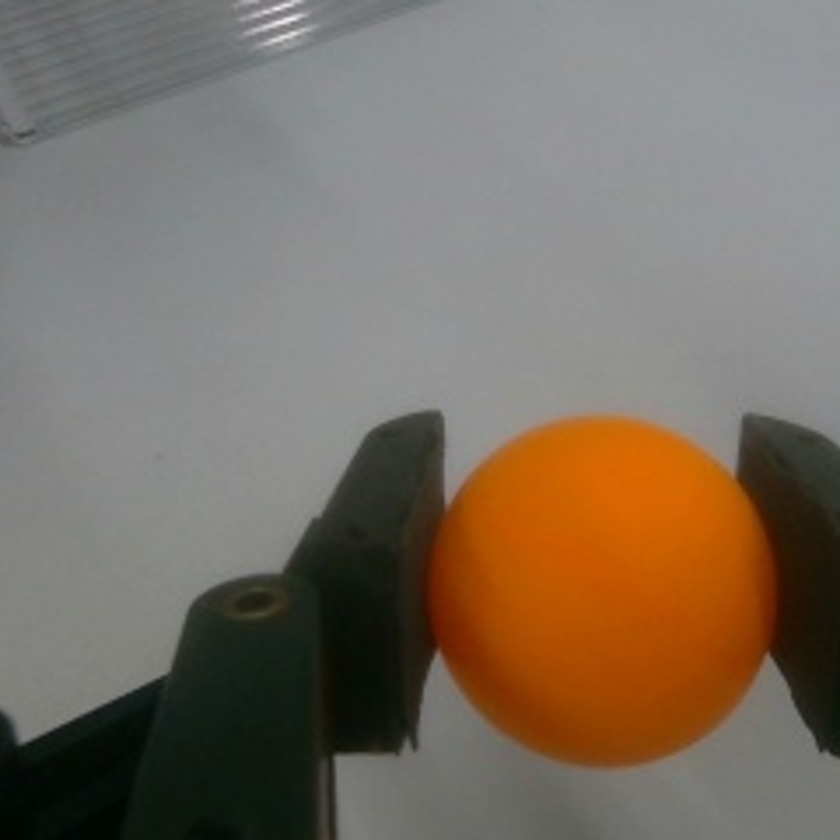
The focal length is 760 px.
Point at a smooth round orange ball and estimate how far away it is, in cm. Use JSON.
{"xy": [600, 565], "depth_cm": 7.2}
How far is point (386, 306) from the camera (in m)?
0.213
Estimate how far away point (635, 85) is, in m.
0.269
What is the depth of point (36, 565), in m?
0.171
